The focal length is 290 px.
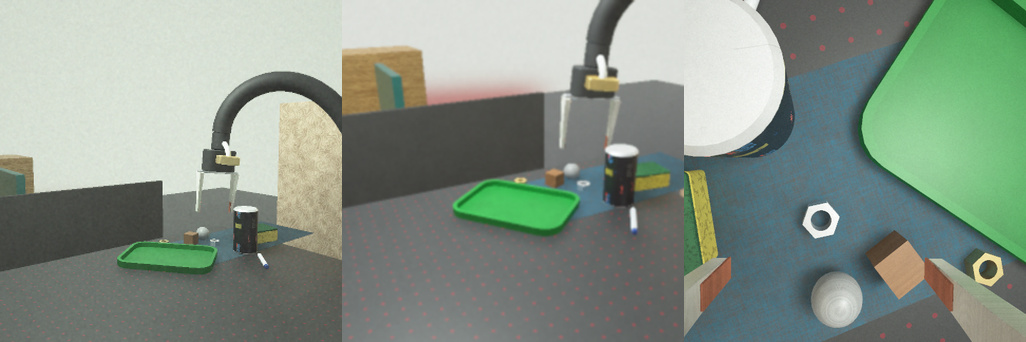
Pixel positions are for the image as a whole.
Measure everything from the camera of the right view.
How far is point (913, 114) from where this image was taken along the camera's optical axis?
24.4cm

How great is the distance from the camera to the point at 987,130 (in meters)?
0.257

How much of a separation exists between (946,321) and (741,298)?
0.179 m

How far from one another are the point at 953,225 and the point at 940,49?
151mm

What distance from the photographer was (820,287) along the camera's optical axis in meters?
0.212

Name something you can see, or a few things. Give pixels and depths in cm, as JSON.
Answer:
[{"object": "tray", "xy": [981, 123], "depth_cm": 25.5}, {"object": "can", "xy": [702, 78], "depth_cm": 10.5}, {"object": "block", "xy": [897, 264], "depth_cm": 21.7}, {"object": "ball", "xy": [837, 299], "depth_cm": 20.4}, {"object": "nut", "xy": [820, 229], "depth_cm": 22.8}]

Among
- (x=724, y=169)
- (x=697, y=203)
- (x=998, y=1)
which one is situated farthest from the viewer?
(x=998, y=1)

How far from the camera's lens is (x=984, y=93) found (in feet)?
0.836

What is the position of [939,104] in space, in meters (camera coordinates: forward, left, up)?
(0.248, -0.071, 0.056)

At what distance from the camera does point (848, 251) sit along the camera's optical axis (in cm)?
24.3

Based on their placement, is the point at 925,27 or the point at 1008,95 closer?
the point at 925,27

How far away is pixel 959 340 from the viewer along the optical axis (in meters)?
0.265

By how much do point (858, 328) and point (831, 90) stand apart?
0.203m

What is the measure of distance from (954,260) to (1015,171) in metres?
0.095

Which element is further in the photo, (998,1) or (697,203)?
(998,1)

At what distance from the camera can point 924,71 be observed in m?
0.245

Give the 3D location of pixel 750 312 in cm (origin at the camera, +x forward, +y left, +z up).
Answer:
(23.1, 8.6, -11.6)

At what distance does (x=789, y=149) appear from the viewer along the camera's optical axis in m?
0.231
